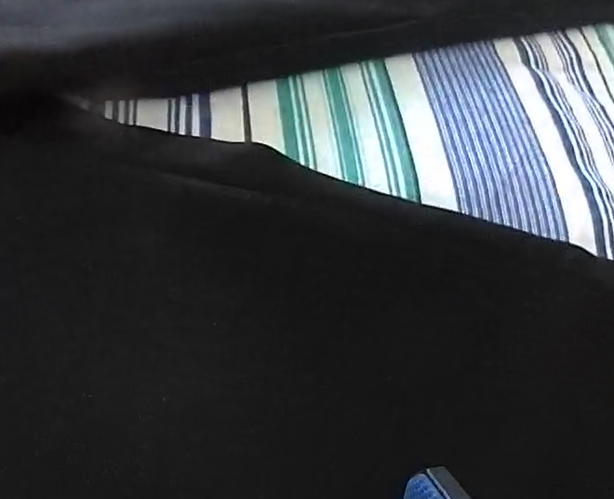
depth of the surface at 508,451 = 7 inches
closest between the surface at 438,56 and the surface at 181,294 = The surface at 181,294
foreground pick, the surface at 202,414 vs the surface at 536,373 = The surface at 202,414
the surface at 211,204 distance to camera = 7 inches
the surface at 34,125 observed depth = 7 inches
